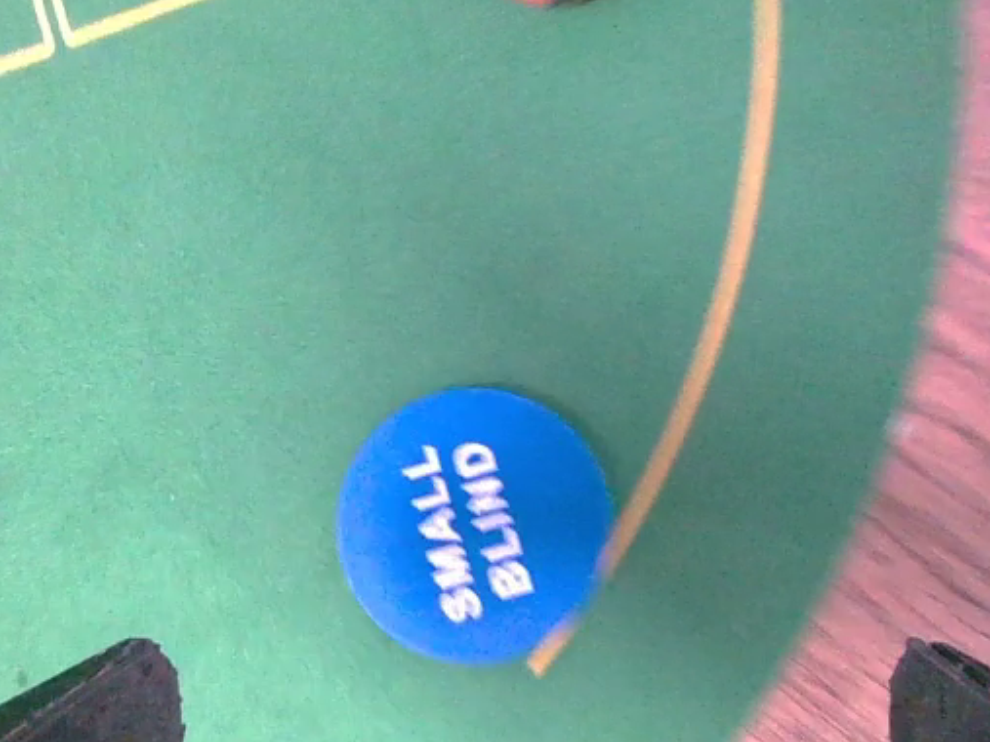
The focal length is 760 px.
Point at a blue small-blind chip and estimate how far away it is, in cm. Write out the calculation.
Location: (473, 524)
Edge pixels: (432, 656), (510, 392)
Size in the image = sqrt((510 - 432)^2 + (656 - 392)^2) = 275 px
True size ≈ 5.0 cm
Distance = focal length * true size / size in the image = 760 * 5.0 / 275 = 13.8 cm
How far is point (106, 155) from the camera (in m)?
0.15
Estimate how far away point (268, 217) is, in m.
0.15
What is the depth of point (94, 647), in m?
0.14
